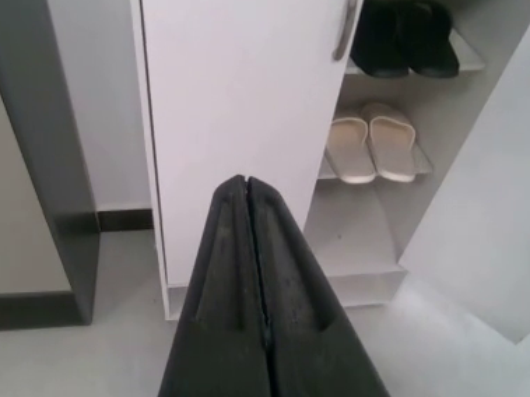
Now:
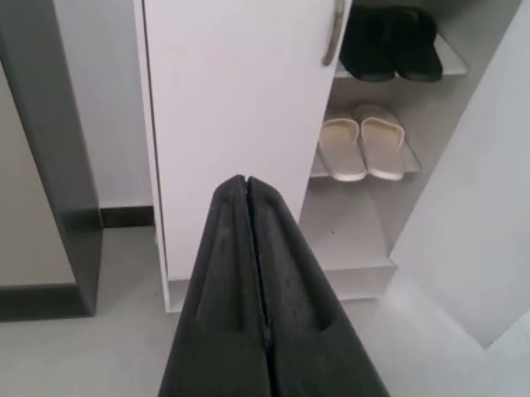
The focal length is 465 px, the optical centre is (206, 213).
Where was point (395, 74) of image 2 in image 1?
[408, 70]
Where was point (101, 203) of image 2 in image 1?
[98, 206]
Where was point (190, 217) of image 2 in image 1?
[191, 222]
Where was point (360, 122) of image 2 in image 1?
[368, 121]
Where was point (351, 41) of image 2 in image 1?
[362, 35]
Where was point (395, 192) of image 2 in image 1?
[405, 194]
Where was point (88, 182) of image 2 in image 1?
[84, 184]
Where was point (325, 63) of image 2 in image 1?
[335, 58]
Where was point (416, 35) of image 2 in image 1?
[429, 29]
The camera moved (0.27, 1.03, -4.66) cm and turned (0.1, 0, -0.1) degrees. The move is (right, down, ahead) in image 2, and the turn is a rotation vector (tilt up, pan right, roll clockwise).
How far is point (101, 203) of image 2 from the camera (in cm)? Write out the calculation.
Match in image 1: (98, 206)
Lens distortion: small
With the camera's turn undone = (98, 206) rotated by (-0.1, 0, 0.1) degrees = (98, 207)
Parallax in y = 207 - 203 = 4 px, too small to triangulate
Depth by eye ~ 131.4 cm
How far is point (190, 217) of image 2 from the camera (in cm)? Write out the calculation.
Match in image 1: (191, 222)
Lens distortion: small
With the camera's turn undone = (191, 222) rotated by (-0.1, 0, 0.1) degrees = (191, 223)
Parallax in y = 223 - 217 = 6 px, too small to triangulate
Depth by eye ~ 91.2 cm
